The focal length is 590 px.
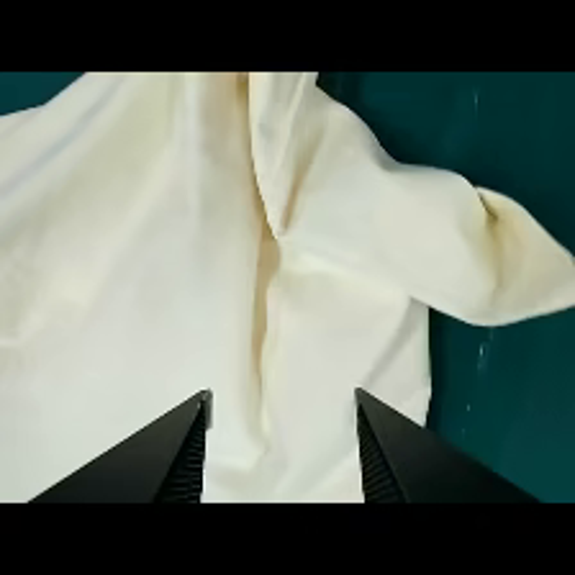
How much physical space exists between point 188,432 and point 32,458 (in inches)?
11.93

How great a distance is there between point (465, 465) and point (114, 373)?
28.0 cm

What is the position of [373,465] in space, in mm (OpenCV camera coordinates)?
(33, 39, 156)

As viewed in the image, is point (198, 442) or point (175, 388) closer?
point (198, 442)

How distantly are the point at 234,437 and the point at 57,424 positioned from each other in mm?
126

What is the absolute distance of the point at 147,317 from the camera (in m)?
0.35

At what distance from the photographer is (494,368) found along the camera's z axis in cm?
31.8

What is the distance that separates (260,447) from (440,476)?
9.24 inches

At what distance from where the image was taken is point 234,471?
35.5 cm

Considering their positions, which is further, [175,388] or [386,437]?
[175,388]

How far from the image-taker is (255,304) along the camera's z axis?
328 mm

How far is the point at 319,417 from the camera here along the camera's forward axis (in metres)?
0.33

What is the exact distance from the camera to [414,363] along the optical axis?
1.038ft

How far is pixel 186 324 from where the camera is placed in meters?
0.35

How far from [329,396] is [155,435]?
0.21 m

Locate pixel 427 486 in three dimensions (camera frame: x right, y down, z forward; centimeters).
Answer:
(3.6, 3.4, 11.9)

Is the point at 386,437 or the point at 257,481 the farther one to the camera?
the point at 257,481

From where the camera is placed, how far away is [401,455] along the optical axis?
13.4 centimetres

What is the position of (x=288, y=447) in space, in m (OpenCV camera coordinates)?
(0.023, 0.075, 0.341)

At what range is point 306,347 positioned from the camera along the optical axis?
0.33 metres

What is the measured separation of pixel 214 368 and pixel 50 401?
121 millimetres
